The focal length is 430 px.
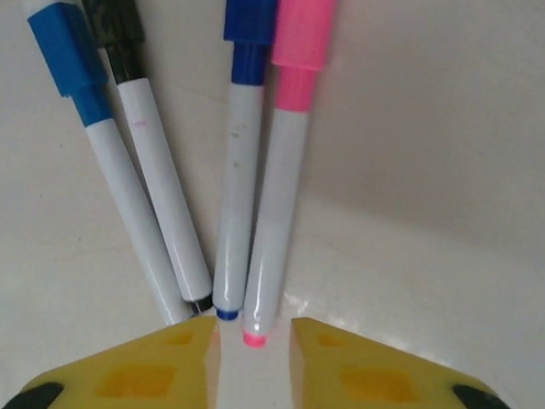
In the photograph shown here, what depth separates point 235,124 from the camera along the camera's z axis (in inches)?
4.45

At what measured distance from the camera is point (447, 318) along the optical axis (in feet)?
0.41

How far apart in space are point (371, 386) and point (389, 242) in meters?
0.05

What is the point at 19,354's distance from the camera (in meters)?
0.17

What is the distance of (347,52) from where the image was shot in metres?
0.11

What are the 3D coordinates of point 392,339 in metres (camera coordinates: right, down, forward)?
(0.035, 0.039, 0.130)

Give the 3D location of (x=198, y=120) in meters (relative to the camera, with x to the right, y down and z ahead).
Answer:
(-0.022, -0.025, 0.124)

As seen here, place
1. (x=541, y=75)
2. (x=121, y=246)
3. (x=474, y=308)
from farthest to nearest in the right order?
(x=121, y=246) → (x=474, y=308) → (x=541, y=75)

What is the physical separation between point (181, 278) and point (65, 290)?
57 millimetres

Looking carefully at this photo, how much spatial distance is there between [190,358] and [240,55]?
0.07 metres

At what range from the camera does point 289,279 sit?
13.3 centimetres

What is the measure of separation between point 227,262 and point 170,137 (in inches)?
1.61

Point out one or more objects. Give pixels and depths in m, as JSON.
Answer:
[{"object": "pink pen", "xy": [274, 217], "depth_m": 0.123}, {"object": "counter", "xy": [471, 84], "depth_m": 0.104}, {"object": "dark blue pen", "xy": [235, 205], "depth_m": 0.121}]

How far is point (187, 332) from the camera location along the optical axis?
0.08 m

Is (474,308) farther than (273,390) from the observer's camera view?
No

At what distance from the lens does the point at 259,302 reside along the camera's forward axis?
0.436 feet

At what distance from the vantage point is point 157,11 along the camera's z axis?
0.385 feet

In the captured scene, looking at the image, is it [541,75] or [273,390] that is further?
[273,390]
